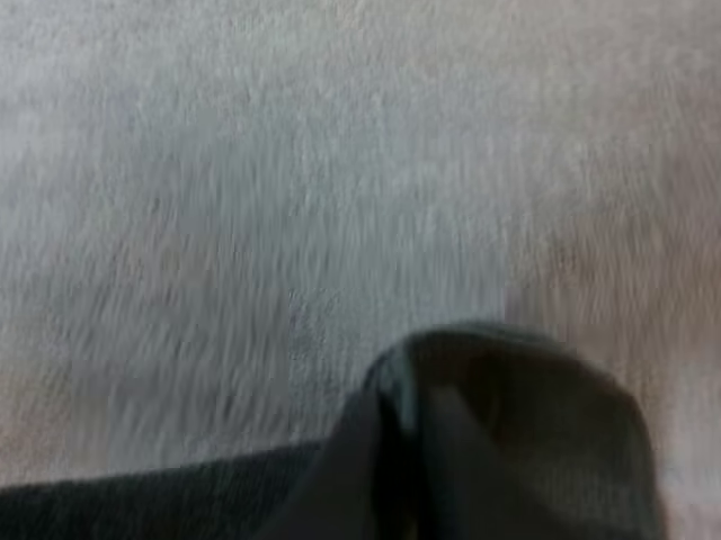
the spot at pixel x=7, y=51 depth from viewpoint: 377 mm.
